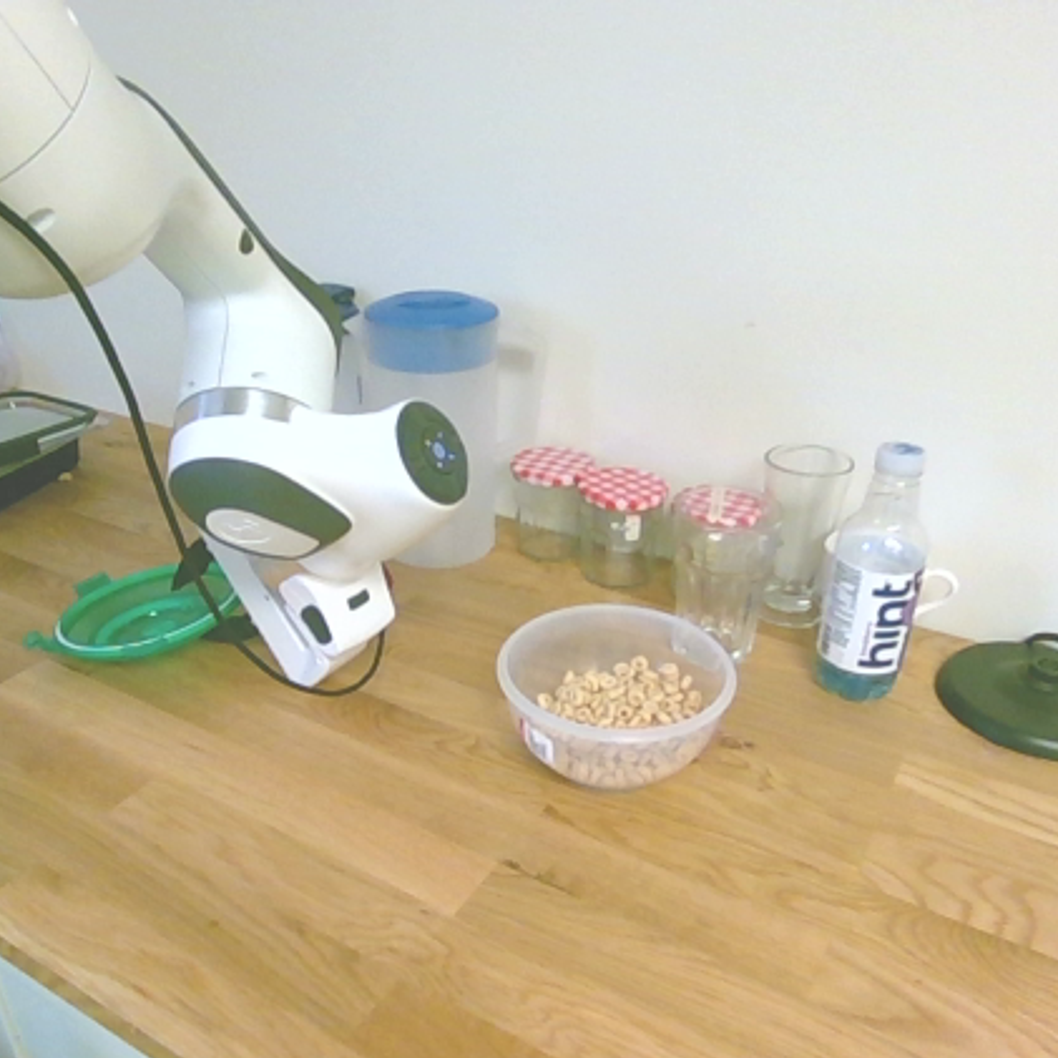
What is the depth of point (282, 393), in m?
0.58
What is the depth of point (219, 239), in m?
0.54
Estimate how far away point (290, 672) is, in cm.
76.8
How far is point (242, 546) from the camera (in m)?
0.61
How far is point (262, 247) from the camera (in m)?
0.58
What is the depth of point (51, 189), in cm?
36.3
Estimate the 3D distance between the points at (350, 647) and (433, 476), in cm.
17.2
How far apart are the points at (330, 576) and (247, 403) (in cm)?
14.9
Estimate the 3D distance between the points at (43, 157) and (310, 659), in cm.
44.0
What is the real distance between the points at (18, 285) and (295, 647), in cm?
39.3
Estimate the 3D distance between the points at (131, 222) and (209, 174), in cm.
13.2
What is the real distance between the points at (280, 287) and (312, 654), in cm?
27.2
